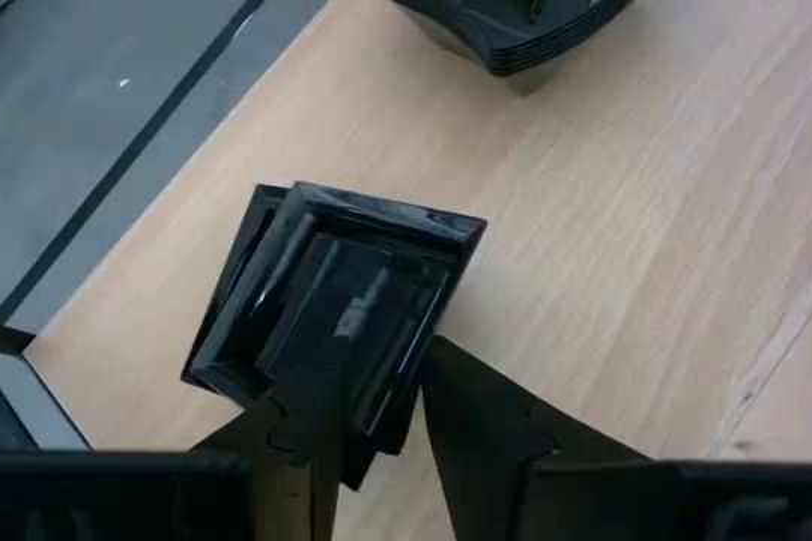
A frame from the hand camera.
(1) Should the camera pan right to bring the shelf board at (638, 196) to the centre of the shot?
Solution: yes
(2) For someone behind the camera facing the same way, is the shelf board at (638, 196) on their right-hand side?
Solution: yes
